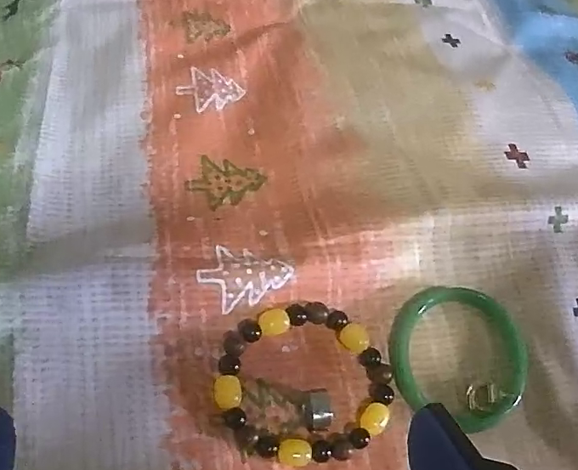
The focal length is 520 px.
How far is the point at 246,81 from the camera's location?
1.045 ft

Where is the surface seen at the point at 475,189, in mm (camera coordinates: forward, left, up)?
(286, -108, 27)

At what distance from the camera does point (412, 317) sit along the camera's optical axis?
0.825ft

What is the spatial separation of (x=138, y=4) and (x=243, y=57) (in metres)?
0.096

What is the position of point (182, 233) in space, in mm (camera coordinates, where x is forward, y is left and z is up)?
(250, 52, 1)

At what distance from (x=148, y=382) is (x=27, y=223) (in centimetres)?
10.5

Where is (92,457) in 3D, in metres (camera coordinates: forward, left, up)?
(0.188, 0.078, -0.091)

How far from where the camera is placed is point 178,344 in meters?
0.224

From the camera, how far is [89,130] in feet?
0.923

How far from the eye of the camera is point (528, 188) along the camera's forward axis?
0.977 ft

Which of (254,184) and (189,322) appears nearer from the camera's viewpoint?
(189,322)

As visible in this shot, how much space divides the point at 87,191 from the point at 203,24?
0.158 metres

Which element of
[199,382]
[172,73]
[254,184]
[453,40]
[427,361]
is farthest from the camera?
[453,40]

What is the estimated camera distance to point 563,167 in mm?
322

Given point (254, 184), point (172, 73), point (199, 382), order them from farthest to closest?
point (172, 73)
point (254, 184)
point (199, 382)

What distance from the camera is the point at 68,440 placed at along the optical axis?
0.190 metres

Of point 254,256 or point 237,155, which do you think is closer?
point 254,256

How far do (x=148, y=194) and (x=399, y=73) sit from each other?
0.624ft

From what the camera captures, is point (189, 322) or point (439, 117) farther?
point (439, 117)

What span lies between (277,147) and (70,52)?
0.158 m

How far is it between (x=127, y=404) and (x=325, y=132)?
7.38 inches

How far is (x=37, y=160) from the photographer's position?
0.264 m

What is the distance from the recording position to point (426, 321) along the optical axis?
253mm
